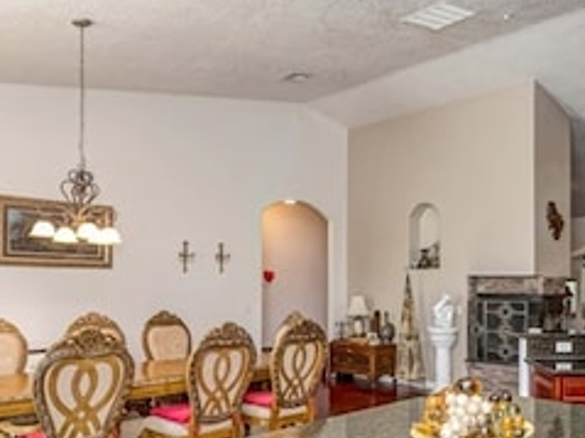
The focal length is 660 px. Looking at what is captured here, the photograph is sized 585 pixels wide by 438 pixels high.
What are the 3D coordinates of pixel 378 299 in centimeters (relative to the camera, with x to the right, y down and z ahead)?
(117, 107, 850)

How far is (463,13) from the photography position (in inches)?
203

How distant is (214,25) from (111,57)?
1.11 m

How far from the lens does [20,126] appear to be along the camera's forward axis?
658cm

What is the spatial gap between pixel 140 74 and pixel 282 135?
2128mm

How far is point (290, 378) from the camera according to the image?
4.39 meters

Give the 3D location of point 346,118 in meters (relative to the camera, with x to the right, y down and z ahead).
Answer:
(0.77, -1.26, 8.73)

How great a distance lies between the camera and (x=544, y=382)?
4086 millimetres

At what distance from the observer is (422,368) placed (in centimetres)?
778

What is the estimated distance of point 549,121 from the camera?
7.15 meters

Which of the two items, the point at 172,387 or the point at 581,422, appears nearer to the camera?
the point at 581,422

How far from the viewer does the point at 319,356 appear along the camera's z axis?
455 centimetres

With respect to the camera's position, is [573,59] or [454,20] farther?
[573,59]

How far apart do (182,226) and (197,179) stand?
0.53 metres

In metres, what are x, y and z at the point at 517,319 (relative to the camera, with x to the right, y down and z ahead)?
(2.49, 1.10, 6.87)

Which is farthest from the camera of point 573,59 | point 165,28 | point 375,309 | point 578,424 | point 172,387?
point 375,309

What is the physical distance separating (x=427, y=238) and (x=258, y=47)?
11.6 ft

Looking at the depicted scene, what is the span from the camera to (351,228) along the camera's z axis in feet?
29.1

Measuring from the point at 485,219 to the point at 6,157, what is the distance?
4757 mm

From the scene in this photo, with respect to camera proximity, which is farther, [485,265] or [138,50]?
[485,265]

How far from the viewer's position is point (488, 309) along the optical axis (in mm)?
7144

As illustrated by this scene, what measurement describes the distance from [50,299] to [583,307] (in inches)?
255

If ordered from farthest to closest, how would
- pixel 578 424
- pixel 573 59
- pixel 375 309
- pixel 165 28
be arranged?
pixel 375 309 > pixel 573 59 > pixel 165 28 > pixel 578 424
